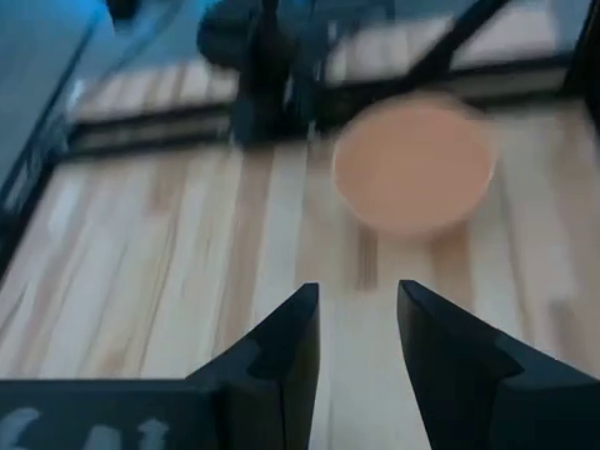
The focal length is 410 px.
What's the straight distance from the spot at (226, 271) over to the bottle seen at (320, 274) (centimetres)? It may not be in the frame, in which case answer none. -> none
Does this frame include the orange bowl? Return a boolean. -> true
